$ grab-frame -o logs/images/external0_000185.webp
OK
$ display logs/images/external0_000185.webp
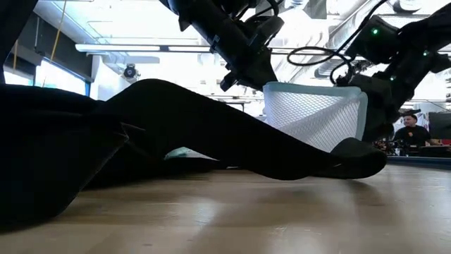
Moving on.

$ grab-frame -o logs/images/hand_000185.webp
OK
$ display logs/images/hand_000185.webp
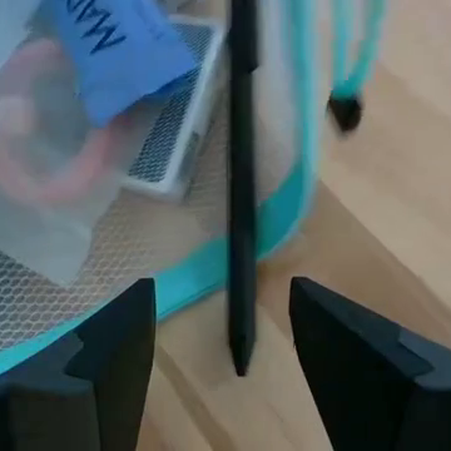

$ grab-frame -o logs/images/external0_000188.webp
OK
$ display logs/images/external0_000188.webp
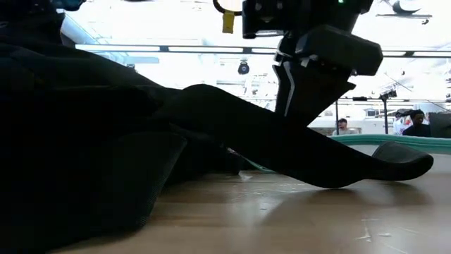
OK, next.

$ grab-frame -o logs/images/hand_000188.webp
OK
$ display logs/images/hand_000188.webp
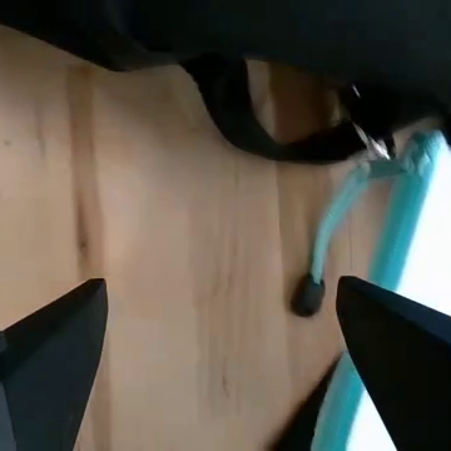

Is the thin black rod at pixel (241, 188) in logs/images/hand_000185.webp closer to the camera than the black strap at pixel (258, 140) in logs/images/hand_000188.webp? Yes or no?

yes

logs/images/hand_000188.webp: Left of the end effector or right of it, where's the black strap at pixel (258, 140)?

right

